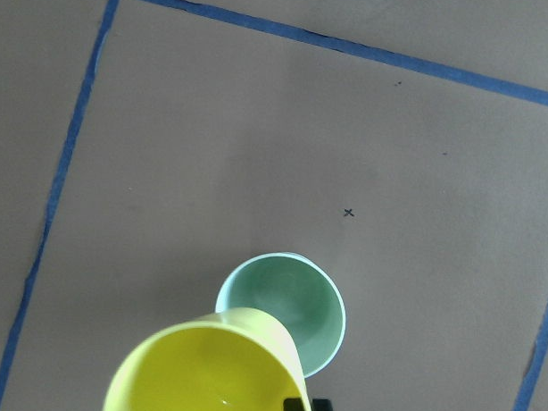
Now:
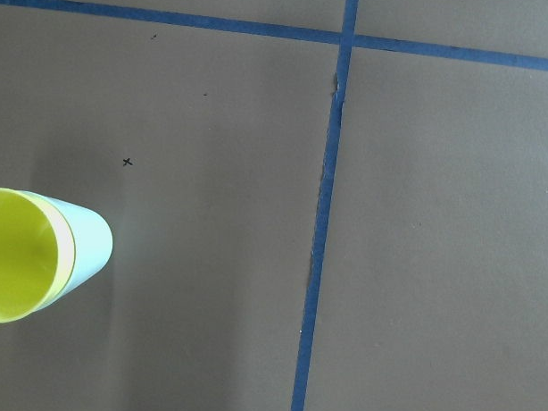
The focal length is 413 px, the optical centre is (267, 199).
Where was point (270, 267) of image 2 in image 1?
[487, 349]
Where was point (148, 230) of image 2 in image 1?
[361, 287]
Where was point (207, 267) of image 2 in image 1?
[418, 337]
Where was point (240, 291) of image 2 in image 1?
[449, 369]
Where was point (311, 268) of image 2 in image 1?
[531, 358]
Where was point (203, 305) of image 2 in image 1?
[408, 375]
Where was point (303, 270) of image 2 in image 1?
[522, 359]
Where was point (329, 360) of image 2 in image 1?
out of view
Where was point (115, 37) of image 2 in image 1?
[356, 77]
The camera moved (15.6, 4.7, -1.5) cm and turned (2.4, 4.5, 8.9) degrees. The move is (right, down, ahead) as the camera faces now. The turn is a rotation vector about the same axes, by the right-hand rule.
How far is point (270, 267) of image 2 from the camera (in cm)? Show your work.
Match in image 1: (487, 349)
Lens distortion: small
Without the rotation = (487, 349) rotated by (-2.4, -4.5, -8.9) degrees = (471, 330)
Disparity in x = 471 - 270 = 201 px
Pixels from centre = 471 - 267 = 204 px
Depth = (focal length * move right - pixels from centre * move ahead) / disparity = (413 * 15.6 - 204 * (-1.5)) / 201 = (6442.8 - (-306)) / 201 = 6748.8 / 201 = 33.6 cm
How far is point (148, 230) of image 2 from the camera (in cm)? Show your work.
Match in image 1: (361, 287)
Lens distortion: small
Without the rotation = (361, 287) rotated by (-2.4, -4.5, -8.9) degrees = (342, 291)
Disparity in x = 342 - 148 = 194 px
Pixels from centre = 342 - 267 = 75 px
Depth = (focal length * move right - pixels from centre * move ahead) / disparity = (413 * 15.6 - 75 * (-1.5)) / 194 = (6442.8 - (-112.5)) / 194 = 6555.3 / 194 = 33.8 cm
